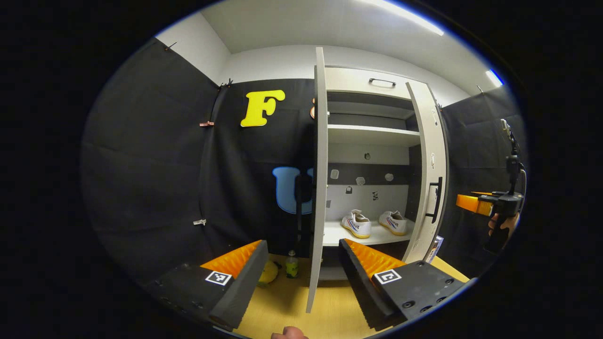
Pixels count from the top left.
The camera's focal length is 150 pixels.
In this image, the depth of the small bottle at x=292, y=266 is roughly 58.1 cm.
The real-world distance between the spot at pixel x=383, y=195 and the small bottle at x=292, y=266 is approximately 61.4 cm.
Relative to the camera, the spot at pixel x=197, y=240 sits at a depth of 69.6 cm.
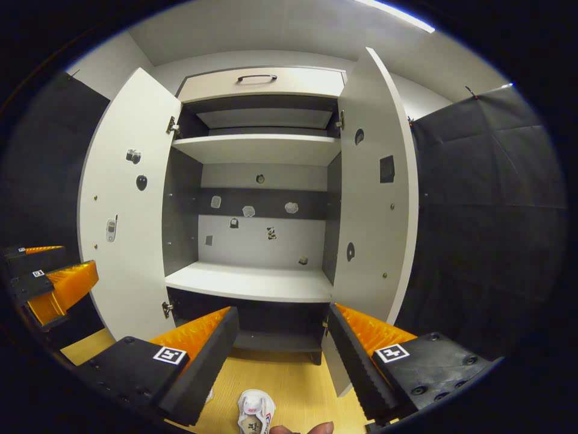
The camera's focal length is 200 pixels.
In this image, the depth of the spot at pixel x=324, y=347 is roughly 40.5 cm.
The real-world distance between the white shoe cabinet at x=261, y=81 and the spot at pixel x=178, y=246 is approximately 63.2 cm.
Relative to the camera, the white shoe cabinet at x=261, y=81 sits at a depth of 42.2 cm.
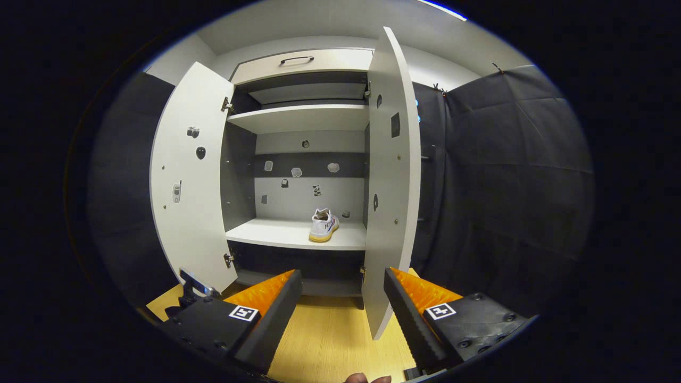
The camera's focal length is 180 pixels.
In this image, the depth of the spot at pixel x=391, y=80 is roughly 21.3 cm.
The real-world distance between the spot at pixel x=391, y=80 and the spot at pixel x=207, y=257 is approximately 65.1 cm.
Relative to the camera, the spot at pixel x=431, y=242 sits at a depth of 106.2 cm.
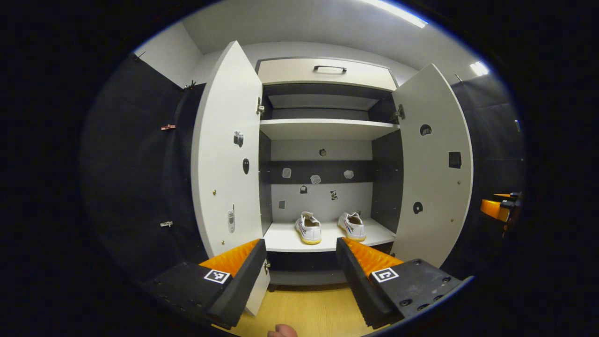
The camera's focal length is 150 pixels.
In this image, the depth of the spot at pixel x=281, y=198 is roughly 69.1 cm.
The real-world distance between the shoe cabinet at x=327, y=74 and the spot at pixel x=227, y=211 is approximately 53.9 cm.
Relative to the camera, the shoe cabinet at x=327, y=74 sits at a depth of 41.2 cm.
